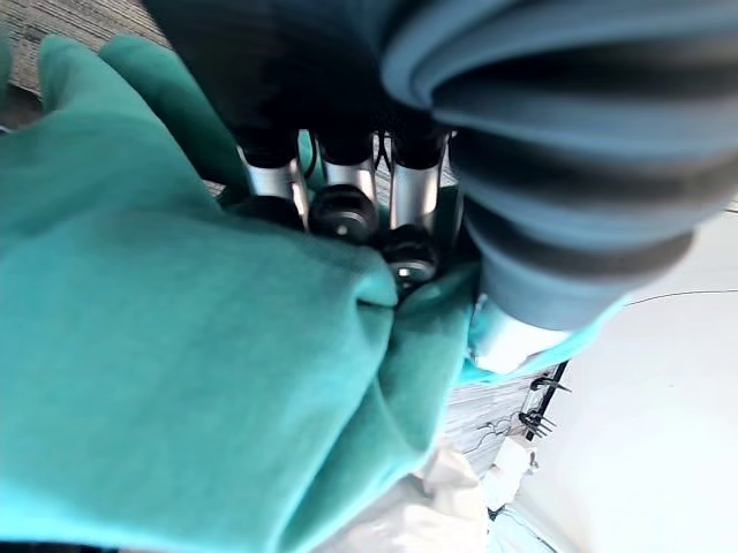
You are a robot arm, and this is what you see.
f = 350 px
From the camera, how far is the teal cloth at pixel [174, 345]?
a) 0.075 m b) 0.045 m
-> a)
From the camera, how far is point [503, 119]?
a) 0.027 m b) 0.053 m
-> b)
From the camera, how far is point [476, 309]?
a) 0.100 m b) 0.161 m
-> a)
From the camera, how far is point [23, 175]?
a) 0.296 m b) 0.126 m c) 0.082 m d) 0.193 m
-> b)
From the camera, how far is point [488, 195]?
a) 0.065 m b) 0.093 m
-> a)
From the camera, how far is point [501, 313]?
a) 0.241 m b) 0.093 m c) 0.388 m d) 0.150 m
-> b)
